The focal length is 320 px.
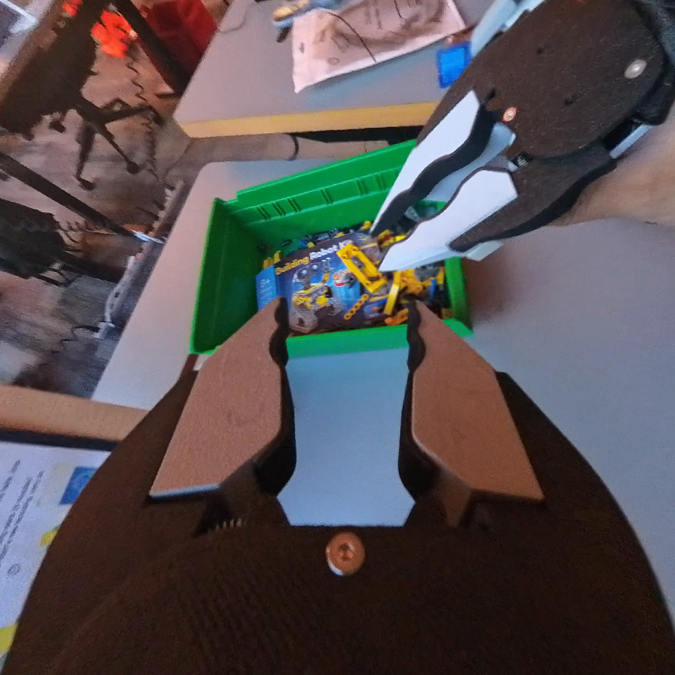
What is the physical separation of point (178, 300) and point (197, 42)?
2.226m

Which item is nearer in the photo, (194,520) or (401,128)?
(194,520)

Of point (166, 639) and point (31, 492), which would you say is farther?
point (31, 492)

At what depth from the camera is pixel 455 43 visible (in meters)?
0.378

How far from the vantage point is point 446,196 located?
0.211 metres

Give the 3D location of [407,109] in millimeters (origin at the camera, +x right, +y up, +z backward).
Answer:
(88, 284, -385)

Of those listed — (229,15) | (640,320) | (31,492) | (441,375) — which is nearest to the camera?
(441,375)

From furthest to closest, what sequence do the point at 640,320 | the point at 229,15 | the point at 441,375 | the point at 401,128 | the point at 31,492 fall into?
the point at 229,15, the point at 401,128, the point at 640,320, the point at 31,492, the point at 441,375

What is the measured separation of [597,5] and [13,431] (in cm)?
43.2

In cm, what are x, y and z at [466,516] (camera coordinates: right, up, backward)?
(2.6, -3.6, -6.4)

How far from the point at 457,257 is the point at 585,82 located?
204mm

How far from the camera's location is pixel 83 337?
168.3 cm

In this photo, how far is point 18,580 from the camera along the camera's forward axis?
0.264m

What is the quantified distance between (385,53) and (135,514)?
52.5 centimetres

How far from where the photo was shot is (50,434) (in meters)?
0.278

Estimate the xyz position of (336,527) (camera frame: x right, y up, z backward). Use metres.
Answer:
(0.000, -0.031, -0.054)

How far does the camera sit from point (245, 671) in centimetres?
4.0

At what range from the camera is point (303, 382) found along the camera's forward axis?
40.6 cm

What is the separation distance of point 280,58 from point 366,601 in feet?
2.167

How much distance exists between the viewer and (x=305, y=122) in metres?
0.451

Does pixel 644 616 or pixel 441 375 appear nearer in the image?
pixel 644 616

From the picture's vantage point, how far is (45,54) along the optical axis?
128.1cm

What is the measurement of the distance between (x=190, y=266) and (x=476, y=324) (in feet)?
1.508
